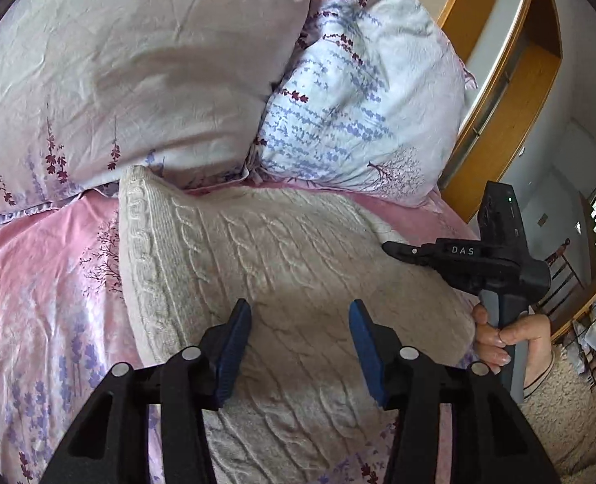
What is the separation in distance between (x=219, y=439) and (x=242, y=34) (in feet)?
0.901

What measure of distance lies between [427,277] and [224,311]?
185 millimetres

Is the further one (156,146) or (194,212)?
(156,146)

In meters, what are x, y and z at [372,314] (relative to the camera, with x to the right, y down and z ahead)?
(0.049, 0.047, 0.154)

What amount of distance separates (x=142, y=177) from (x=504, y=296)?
32.0 centimetres

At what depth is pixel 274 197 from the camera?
0.226 m

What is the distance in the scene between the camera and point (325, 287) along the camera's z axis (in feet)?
0.497

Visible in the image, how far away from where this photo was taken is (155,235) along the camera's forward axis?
0.121 metres

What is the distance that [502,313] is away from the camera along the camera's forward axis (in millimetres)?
167

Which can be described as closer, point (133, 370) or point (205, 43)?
point (133, 370)

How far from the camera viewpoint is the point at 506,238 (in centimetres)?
16.7

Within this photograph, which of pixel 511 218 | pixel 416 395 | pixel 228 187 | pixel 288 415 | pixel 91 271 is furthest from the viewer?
pixel 228 187

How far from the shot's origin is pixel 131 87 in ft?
0.422

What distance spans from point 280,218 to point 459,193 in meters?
1.751

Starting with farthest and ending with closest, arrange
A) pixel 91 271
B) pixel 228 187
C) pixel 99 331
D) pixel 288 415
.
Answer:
pixel 228 187
pixel 91 271
pixel 99 331
pixel 288 415

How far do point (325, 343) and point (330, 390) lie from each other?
0.085 feet

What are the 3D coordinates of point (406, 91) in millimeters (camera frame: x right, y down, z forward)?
(149, -208, 276)

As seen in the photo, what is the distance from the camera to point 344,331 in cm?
13.5

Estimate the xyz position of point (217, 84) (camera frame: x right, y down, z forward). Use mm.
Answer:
(-72, -143, 185)

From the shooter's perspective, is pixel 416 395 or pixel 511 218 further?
pixel 511 218

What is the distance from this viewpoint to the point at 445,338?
16.3 centimetres

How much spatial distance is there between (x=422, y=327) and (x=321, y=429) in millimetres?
110

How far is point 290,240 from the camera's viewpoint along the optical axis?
169 millimetres
